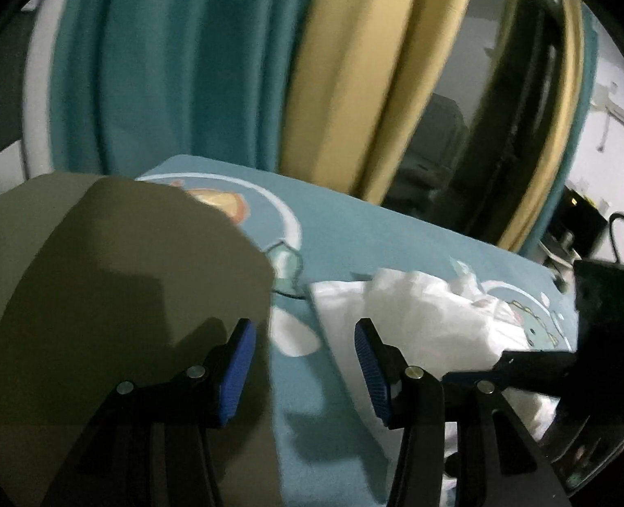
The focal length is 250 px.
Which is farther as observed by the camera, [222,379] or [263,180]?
[263,180]

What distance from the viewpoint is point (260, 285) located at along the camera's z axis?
20.7 centimetres

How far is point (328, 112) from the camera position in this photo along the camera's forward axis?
41.6 centimetres

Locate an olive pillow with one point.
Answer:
(117, 285)

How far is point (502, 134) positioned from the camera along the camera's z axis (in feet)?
2.95

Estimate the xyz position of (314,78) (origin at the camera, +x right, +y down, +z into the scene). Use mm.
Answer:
(6, -327, 386)

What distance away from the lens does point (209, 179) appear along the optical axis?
15.65 inches

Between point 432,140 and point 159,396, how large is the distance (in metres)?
1.44

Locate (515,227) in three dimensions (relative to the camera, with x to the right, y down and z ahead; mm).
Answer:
(983, -129, 911)

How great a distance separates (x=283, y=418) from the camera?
158mm

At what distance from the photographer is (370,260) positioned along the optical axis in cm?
34.8

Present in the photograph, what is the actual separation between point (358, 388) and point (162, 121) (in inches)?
20.11

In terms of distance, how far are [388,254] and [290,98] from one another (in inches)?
13.74

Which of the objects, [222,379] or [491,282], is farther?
[491,282]

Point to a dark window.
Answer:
(472, 126)

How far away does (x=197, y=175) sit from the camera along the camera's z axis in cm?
39.8

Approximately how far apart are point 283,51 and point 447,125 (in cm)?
114.2

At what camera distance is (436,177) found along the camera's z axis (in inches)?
49.85

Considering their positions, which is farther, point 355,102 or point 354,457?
point 355,102
